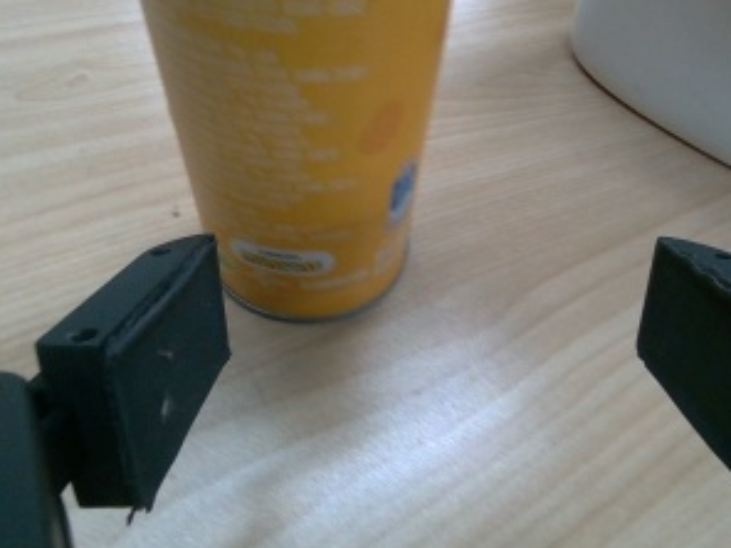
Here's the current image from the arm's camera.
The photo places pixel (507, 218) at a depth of 20.2 cm.
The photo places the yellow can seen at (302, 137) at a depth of 11.5 cm.
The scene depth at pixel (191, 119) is 12.2 cm.
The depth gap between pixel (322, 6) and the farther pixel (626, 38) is 14.1 cm.
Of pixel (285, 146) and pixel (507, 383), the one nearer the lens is pixel (285, 146).
